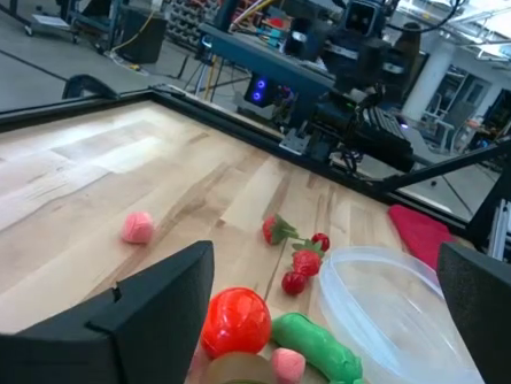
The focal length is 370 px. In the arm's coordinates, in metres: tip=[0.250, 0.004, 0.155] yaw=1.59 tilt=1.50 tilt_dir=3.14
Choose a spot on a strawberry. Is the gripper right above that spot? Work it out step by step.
Strawberry: at (294, 279)
Where the gripper would land: below the image
Error right in the image ≈ 0.063 m
Error up in the image ≈ 0.246 m
Image right, in the arm's axes = (cos(yaw), sin(yaw)) = (cos(1.59), sin(1.59)) = (-0.019, 1.000)
Image up, in the arm's axes = (-sin(yaw), cos(yaw)) = (-1.000, -0.019)
Move = error right × image right + error up × image up = 0.063 × (-0.019, 1.000) + 0.246 × (-1.000, -0.019) = (-0.247, 0.058) m
Goal = tip + move = (0.250, 0.004) + (-0.247, 0.058) = (0.003, 0.062) m
Distance to move = √((-0.247)² + 0.058²) = 0.254 m
Lined up (within 0.02 m)? 0.254 ≥ 0.02, so no
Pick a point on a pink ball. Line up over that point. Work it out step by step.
Pink ball: at (138, 228)
Where the gripper would land: below the image
Error right in the image ≈ -0.112 m
Error up in the image ≈ 0.243 m
Image right, in the arm's axes = (cos(yaw), sin(yaw)) = (cos(1.59), sin(1.59)) = (-0.019, 1.000)
Image up, in the arm's axes = (-sin(yaw), cos(yaw)) = (-1.000, -0.019)
Move = error right × image right + error up × image up = -0.112 × (-0.019, 1.000) + 0.243 × (-1.000, -0.019) = (-0.241, -0.117) m
Goal = tip + move = (0.250, 0.004) + (-0.241, -0.117) = (0.009, -0.113) m
Distance to move = √((-0.241)² + (-0.117)²) = 0.268 m
Already lined up (within 0.02 m)? 0.268 ≥ 0.02, so no
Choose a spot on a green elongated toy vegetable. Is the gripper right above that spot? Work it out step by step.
Green elongated toy vegetable: at (299, 336)
Where the gripper would land: below the image
Error right in the image ≈ 0.065 m
Error up in the image ≈ 0.158 m
Image right, in the arm's axes = (cos(yaw), sin(yaw)) = (cos(1.59), sin(1.59)) = (-0.019, 1.000)
Image up, in the arm's axes = (-sin(yaw), cos(yaw)) = (-1.000, -0.019)
Move = error right × image right + error up × image up = 0.065 × (-0.019, 1.000) + 0.158 × (-1.000, -0.019) = (-0.159, 0.062) m
Goal = tip + move = (0.250, 0.004) + (-0.159, 0.062) = (0.091, 0.066) m
Distance to move = √((-0.159)² + 0.062²) = 0.171 m
Lined up (within 0.02 m)? 0.171 ≥ 0.02, so no
